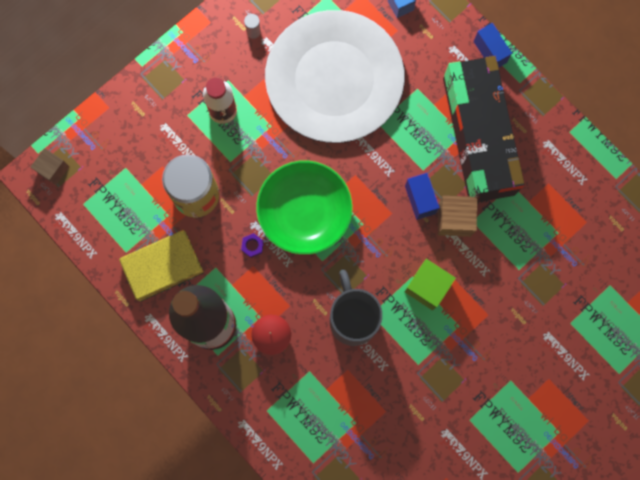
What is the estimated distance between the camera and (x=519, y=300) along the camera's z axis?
1.42 m

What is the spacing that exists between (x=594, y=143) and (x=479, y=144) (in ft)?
0.70

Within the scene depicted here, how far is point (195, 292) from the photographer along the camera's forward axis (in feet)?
3.94

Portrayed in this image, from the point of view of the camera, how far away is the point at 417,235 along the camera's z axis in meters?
1.44

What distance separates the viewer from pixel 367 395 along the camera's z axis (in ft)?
4.58

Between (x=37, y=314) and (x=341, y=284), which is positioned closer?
(x=341, y=284)

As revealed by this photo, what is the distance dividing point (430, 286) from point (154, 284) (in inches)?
16.61

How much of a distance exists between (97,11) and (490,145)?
1.06 metres

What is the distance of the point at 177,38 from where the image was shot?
150.0 cm

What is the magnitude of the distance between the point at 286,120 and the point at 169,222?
24.7cm

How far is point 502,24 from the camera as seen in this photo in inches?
95.84

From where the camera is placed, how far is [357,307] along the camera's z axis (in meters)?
1.42

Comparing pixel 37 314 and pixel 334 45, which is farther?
pixel 37 314

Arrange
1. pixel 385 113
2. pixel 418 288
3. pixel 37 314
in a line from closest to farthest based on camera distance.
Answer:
pixel 418 288, pixel 385 113, pixel 37 314

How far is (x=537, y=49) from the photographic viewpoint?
2422 millimetres

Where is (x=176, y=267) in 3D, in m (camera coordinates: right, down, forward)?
(-0.221, 0.042, 1.403)

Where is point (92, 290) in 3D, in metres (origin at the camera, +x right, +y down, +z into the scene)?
(-0.575, 0.128, 2.299)
